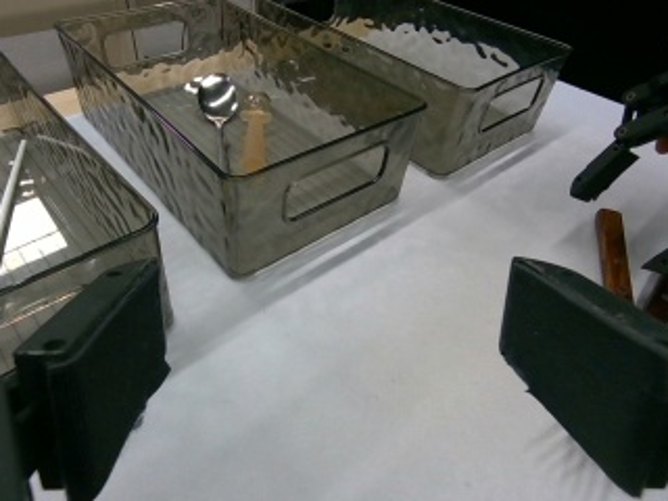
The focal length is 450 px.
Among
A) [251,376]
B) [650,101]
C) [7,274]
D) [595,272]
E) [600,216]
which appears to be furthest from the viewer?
[600,216]

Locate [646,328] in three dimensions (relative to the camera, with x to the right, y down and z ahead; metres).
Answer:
(0.044, 0.011, 0.067)

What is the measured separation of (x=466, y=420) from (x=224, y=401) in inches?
4.64

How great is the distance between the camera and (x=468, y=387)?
0.238 m

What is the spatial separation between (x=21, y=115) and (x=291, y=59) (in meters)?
0.218

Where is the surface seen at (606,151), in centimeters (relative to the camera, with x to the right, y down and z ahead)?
(17.5, -6.4, 30.6)

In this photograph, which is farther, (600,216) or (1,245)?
(600,216)

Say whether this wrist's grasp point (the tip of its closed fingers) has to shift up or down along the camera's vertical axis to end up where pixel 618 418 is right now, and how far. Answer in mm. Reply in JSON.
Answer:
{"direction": "down", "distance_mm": 17}

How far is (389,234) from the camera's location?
0.318 metres

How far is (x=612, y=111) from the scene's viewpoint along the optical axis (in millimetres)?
499

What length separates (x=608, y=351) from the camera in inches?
2.75

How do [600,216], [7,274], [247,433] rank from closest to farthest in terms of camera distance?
[247,433], [7,274], [600,216]

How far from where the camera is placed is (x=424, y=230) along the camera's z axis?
12.78 inches

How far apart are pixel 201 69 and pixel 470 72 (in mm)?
274

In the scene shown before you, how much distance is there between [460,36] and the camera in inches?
18.39

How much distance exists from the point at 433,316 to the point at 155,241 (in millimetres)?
161

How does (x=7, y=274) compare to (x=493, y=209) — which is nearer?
(x=7, y=274)

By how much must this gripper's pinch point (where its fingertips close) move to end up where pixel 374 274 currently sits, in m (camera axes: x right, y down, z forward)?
(0.024, 0.008, 0.175)

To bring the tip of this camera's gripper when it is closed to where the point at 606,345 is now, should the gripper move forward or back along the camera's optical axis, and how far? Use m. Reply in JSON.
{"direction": "back", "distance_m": 0.044}

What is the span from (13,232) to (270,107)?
0.797 ft

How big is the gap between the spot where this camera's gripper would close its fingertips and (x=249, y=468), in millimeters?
125

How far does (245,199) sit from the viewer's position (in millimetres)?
231

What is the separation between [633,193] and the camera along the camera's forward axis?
388 mm

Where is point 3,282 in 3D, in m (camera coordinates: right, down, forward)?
(-0.191, 0.019, 0.245)

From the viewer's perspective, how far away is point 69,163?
270 mm

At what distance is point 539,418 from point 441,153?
0.204 metres

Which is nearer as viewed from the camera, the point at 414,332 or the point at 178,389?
the point at 178,389
